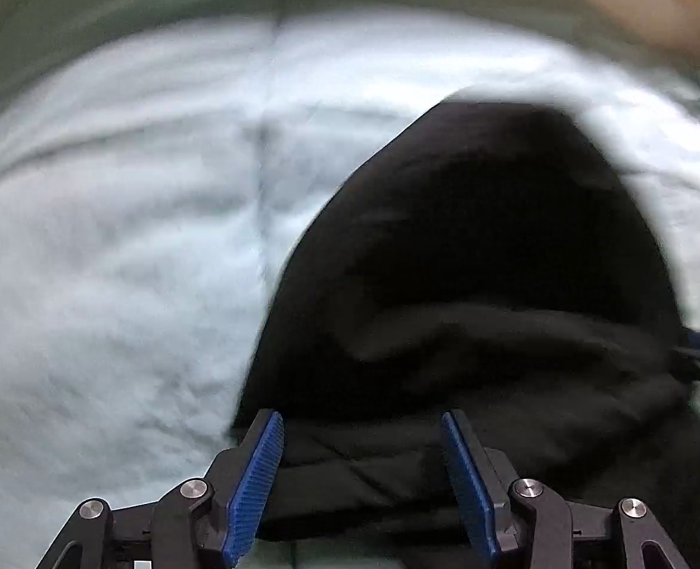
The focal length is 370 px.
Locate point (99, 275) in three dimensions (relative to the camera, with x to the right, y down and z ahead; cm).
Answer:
(-12.3, -0.7, 15.2)

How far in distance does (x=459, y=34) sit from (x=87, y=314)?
15.41 inches

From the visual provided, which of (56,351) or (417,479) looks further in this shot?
(56,351)

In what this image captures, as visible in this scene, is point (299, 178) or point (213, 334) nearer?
point (213, 334)

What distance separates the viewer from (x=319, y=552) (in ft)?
0.379

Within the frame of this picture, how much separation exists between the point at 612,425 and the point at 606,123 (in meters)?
0.335

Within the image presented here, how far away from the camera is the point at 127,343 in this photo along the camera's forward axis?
14.1 cm

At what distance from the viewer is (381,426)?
0.402 feet

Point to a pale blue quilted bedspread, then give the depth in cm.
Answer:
[75,301], 14.4 cm

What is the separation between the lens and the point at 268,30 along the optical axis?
26.8 cm

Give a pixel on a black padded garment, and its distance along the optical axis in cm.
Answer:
(469, 295), 13.6 cm

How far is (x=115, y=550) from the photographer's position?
55 mm

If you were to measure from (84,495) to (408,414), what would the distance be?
0.144 meters

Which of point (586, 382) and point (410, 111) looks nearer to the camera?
point (586, 382)

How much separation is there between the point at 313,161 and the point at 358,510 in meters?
0.175

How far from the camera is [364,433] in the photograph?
121mm

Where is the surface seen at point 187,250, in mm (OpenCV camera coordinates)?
(-78, -18, 165)

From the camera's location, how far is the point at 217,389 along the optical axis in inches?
5.53

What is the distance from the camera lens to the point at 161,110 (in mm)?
206
